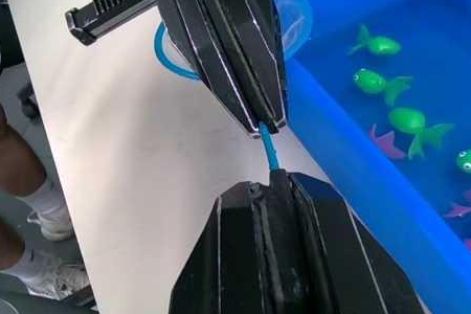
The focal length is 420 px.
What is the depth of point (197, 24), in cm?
12.6
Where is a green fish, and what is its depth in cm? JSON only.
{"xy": [407, 120], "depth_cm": 25.9}
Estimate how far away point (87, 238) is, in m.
0.287
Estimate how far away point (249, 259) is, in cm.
6.4
